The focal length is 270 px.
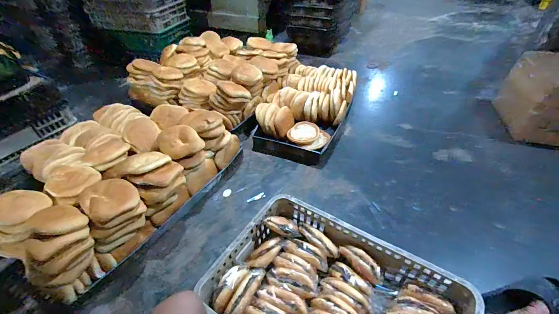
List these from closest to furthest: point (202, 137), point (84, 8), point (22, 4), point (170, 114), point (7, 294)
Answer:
point (7, 294) < point (202, 137) < point (170, 114) < point (22, 4) < point (84, 8)

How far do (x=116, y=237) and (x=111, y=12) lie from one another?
1731mm

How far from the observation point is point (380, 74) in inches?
96.21

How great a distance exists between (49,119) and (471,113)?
2502 mm

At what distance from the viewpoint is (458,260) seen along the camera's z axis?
1.00 m

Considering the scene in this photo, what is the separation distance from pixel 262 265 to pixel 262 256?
25mm

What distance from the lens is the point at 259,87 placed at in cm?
147.4

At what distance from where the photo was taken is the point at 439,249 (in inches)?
40.85

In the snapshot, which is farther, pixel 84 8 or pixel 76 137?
pixel 84 8

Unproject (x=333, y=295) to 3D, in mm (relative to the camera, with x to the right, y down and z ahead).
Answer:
(144, 372, 727)

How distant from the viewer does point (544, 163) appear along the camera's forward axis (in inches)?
42.63

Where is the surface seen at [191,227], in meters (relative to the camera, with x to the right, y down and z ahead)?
(-0.337, 0.274, 1.043)

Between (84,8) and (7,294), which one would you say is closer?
(7,294)

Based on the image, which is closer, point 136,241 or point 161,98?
point 136,241

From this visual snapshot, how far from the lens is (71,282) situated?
77.2 centimetres

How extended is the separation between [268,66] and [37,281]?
1.30 meters

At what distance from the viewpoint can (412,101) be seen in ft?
6.46

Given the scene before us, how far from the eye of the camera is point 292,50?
5.981 feet

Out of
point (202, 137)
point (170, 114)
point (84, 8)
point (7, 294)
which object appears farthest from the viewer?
point (84, 8)

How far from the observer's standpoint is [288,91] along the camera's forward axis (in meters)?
1.55

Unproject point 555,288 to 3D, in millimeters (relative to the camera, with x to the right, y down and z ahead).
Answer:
(799, 381, 783)

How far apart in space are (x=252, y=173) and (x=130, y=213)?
54.3 centimetres

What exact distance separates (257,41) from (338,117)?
2.676 feet
